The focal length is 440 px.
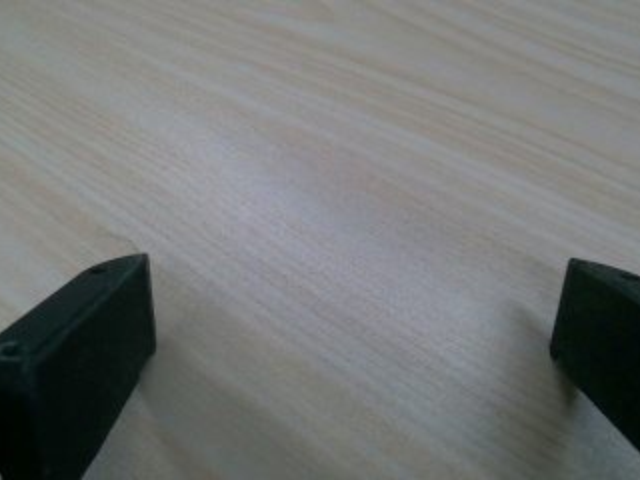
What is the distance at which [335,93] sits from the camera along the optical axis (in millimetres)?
136

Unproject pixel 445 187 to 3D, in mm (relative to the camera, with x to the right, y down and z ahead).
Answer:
(34, -15, 121)

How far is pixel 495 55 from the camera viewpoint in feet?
0.477

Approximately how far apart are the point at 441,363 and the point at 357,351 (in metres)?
0.019

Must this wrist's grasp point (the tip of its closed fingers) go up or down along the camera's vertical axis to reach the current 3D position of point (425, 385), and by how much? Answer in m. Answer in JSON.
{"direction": "down", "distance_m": 0.026}

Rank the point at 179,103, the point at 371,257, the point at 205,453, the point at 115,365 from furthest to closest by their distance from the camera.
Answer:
1. the point at 179,103
2. the point at 371,257
3. the point at 205,453
4. the point at 115,365

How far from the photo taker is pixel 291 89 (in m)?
0.136

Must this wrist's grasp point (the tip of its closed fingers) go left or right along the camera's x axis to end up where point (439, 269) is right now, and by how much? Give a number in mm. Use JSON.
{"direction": "right", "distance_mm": 24}

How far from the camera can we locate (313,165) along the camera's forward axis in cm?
12.3

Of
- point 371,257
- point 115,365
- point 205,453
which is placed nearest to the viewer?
point 115,365

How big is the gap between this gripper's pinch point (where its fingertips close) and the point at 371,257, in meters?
0.007

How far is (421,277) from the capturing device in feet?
0.355

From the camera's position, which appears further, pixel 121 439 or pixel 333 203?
pixel 333 203

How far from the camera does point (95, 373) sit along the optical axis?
6.3cm

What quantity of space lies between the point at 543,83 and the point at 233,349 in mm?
125

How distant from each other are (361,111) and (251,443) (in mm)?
96

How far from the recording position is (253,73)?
13.9 centimetres

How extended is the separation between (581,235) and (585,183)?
1.7 cm

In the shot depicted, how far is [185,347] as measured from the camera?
99 millimetres

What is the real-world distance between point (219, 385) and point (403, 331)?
43 millimetres

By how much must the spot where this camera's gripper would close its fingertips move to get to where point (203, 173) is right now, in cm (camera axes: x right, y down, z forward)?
(-3.9, -2.5, 0.8)

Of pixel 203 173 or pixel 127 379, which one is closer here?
pixel 127 379

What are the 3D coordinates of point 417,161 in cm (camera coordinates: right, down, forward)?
(2.8, -2.2, 12.4)

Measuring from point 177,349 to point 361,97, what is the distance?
0.091 m

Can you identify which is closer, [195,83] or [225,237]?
[225,237]

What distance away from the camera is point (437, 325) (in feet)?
0.337

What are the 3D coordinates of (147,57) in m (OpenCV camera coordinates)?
(-0.057, -0.061, 0.142)
